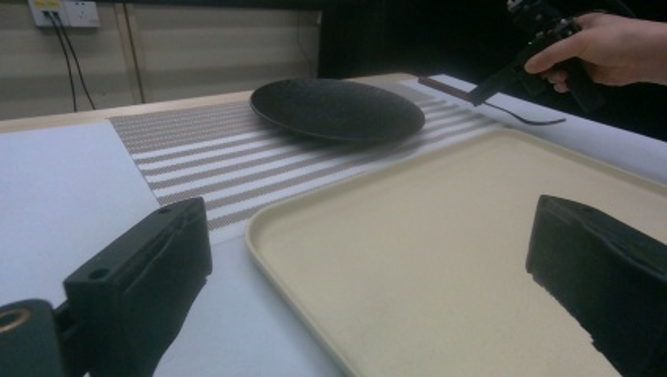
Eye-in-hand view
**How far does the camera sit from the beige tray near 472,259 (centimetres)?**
It's roughly 23.4 centimetres from the lens.

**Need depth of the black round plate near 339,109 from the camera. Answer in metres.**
0.443 metres.

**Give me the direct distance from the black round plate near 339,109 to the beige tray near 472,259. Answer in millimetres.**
Close to 273 millimetres.

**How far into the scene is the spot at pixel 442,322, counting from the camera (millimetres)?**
Approximately 188 millimetres.

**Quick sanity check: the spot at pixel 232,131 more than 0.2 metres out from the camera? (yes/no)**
yes

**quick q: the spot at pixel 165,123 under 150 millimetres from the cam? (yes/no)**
no

